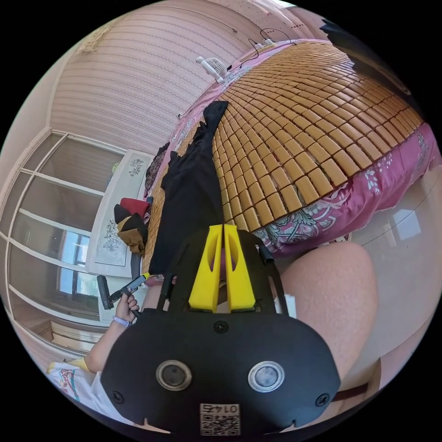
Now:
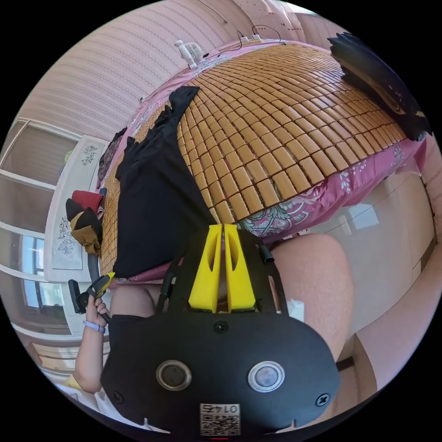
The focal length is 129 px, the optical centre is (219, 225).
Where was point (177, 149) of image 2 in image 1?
[212, 162]
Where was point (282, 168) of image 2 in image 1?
[304, 173]
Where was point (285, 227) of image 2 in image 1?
[311, 233]
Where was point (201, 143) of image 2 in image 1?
[232, 156]
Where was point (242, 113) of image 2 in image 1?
[267, 123]
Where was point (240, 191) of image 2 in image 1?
[265, 198]
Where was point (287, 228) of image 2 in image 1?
[314, 234]
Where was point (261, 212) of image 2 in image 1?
[286, 218]
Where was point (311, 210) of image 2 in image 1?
[338, 215]
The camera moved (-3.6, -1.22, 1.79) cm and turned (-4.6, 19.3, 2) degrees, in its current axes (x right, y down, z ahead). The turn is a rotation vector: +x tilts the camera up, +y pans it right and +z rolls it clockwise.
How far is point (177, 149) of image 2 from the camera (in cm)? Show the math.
Same point in image 1: (212, 162)
Lens distortion: too large to triangulate
Estimated depth ≈ 36.1 cm
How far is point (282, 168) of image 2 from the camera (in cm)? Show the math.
Same point in image 1: (304, 173)
Lens distortion: too large to triangulate
Estimated depth ≈ 21.3 cm
